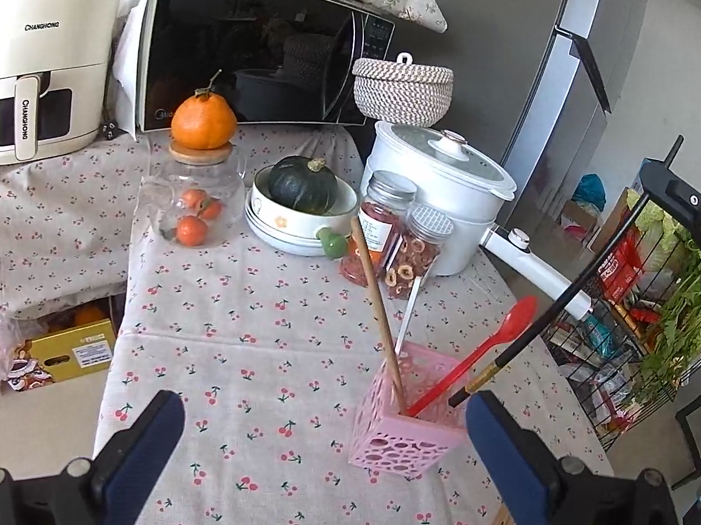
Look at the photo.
I want to know how far the fridge @ x=568, y=70 is from the red spoon @ x=522, y=313. I need it in cm.
58.0
Would you say the dark squash @ x=300, y=183 is wider than 23 centimeters?
No
